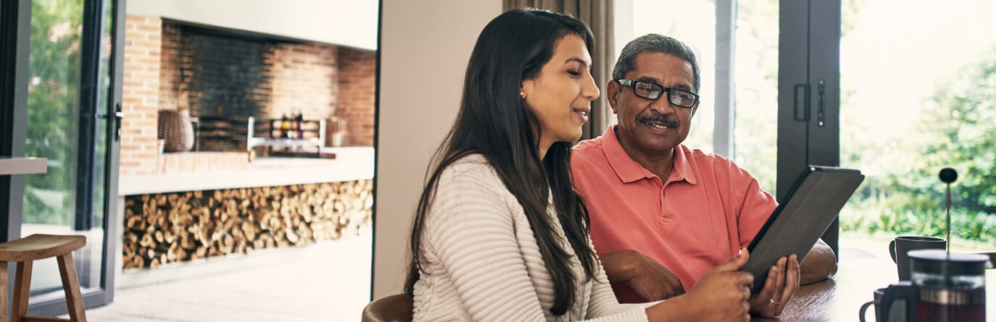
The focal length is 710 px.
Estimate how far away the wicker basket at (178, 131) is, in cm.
546.1
